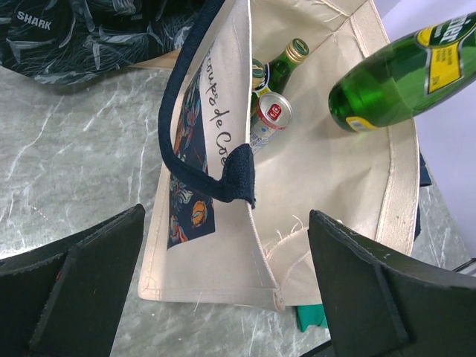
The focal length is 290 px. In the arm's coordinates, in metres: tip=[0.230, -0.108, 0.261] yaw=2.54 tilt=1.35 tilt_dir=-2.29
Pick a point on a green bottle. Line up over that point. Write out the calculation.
Green bottle: at (428, 65)
Spot straight below the gripper: (137, 272)
Gap right in the picture ≈ 0.146 m
Gap up in the picture ≈ 0.130 m
Picture right, in the arm's axes = (cos(yaw), sin(yaw)) = (cos(2.54), sin(2.54)) = (-0.824, 0.566)
Picture up, in the arm's axes = (-sin(yaw), cos(yaw)) = (-0.566, -0.824)
Move = gap right × picture right + gap up × picture up = 0.146 × (-0.824, 0.566) + 0.130 × (-0.566, -0.824) = (-0.194, -0.024) m
Goal = tip + move = (0.230, -0.108) + (-0.194, -0.024) = (0.036, -0.132) m
Length of the move = √((-0.194)² + (-0.024)²) = 0.195 m
Already lined up (within 0.02 m)? 0.195 ≥ 0.02, so no
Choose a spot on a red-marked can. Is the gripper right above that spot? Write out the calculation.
Red-marked can: at (271, 114)
Spot straight below the gripper: (137, 272)
Gap right in the picture ≈ 0.112 m
Gap up in the picture ≈ 0.182 m
Picture right, in the arm's axes = (cos(yaw), sin(yaw)) = (cos(2.54), sin(2.54)) = (-0.824, 0.566)
Picture up, in the arm's axes = (-sin(yaw), cos(yaw)) = (-0.566, -0.824)
Move = gap right × picture right + gap up × picture up = 0.112 × (-0.824, 0.566) + 0.182 × (-0.566, -0.824) = (-0.195, -0.087) m
Goal = tip + move = (0.230, -0.108) + (-0.195, -0.087) = (0.035, -0.195) m
Length of the move = √((-0.195)² + (-0.087)²) = 0.214 m
Lined up (within 0.02 m)? 0.214 ≥ 0.02, so no
